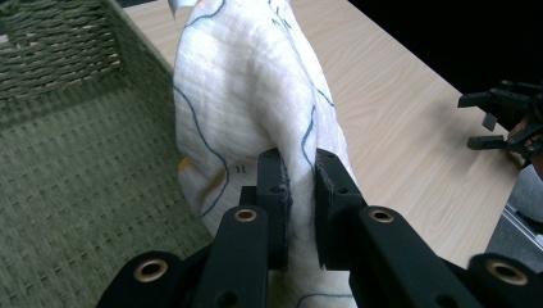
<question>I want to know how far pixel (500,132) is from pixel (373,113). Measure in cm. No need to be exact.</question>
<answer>26 centimeters</answer>
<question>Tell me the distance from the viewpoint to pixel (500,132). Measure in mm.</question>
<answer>503 millimeters</answer>
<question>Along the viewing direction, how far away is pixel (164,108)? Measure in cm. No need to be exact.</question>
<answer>30 centimeters</answer>
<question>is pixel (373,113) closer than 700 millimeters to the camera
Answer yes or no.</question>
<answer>yes</answer>
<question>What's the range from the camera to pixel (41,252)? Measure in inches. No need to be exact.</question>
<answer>9 inches</answer>
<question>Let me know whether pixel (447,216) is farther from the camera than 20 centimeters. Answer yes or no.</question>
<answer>yes</answer>
